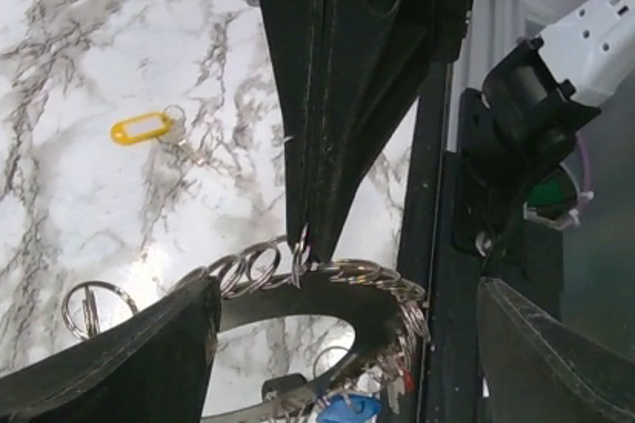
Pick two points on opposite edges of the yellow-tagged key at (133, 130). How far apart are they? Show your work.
Actual size: about 5.1 cm
Endpoints: (112, 138), (172, 118)
Size in the image = sqrt((172 - 112)^2 + (138 - 118)^2) = 63 px
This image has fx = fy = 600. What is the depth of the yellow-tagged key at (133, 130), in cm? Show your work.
Depth = focal length * actual size / size in the image = 600 * 5.1 / 63 = 48.6 cm
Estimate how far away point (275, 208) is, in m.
0.504
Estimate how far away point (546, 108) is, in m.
0.468
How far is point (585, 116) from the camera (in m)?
0.477
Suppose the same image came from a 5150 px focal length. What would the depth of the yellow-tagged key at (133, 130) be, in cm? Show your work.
Depth = focal length * actual size / size in the image = 5150 * 5.1 / 63 = 416.9 cm
